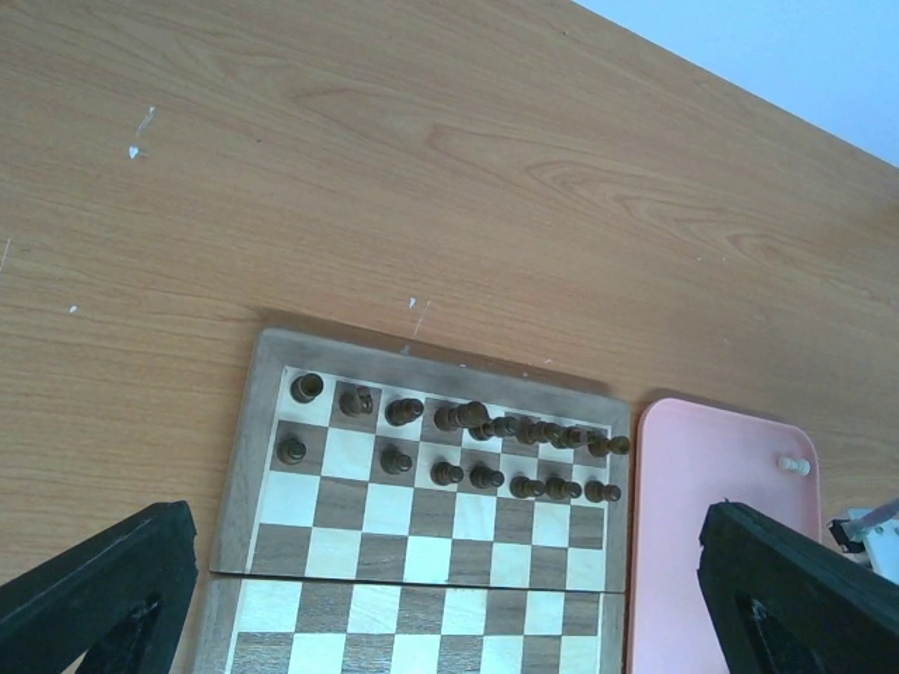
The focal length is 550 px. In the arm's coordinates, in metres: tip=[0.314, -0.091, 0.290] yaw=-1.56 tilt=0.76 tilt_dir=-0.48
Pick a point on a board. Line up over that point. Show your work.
Board: pixel (261, 421)
Going straight down, the gripper lands at: (270, 486)
Offset right in the picture ≈ -0.007 m
Offset up in the picture ≈ 0.037 m
Picture right, in the arm's axes = (cos(yaw), sin(yaw)) = (cos(-1.56), sin(-1.56)) = (0.011, -1.000)
Picture up, in the arm's axes = (-sin(yaw), cos(yaw)) = (1.000, 0.011)
Move = offset right · picture right + offset up · picture up = -0.007 · (0.011, -1.000) + 0.037 · (1.000, 0.011) = (0.037, 0.007) m
New position = tip + move = (0.314, -0.091) + (0.037, 0.007) = (0.351, -0.084) m
Distance to move = √(0.037² + 0.007²) = 0.038 m
Already lined up (within 0.02 m)? 0.038 ≥ 0.02, so no
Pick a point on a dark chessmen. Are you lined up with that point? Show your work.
Dark chessmen: pixel (464, 417)
Going straight down, the gripper lands at: (270, 486)
Offset right in the picture ≈ 0.106 m
Offset up in the picture ≈ 0.041 m
Picture right, in the arm's axes = (cos(yaw), sin(yaw)) = (cos(-1.56), sin(-1.56)) = (0.011, -1.000)
Picture up, in the arm's axes = (-sin(yaw), cos(yaw)) = (1.000, 0.011)
Move = offset right · picture right + offset up · picture up = 0.106 · (0.011, -1.000) + 0.041 · (1.000, 0.011) = (0.042, -0.106) m
New position = tip + move = (0.314, -0.091) + (0.042, -0.106) = (0.356, -0.197) m
Distance to move = √(0.042² + (-0.106)²) = 0.114 m
Lined up (within 0.02 m)? 0.114 ≥ 0.02, so no
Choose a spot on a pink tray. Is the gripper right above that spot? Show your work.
Pink tray: pixel (674, 513)
Going straight down, the gripper lands at: (270, 486)
Offset right in the picture ≈ 0.330 m
Offset up in the picture ≈ -0.029 m
Picture right, in the arm's axes = (cos(yaw), sin(yaw)) = (cos(-1.56), sin(-1.56)) = (0.011, -1.000)
Picture up, in the arm's axes = (-sin(yaw), cos(yaw)) = (1.000, 0.011)
Move = offset right · picture right + offset up · picture up = 0.330 · (0.011, -1.000) + (-0.029) · (1.000, 0.011) = (-0.025, -0.330) m
New position = tip + move = (0.314, -0.091) + (-0.025, -0.330) = (0.289, -0.421) m
Distance to move = √((-0.025)² + (-0.330)²) = 0.331 m
Lined up (within 0.02 m)? 0.331 ≥ 0.02, so no
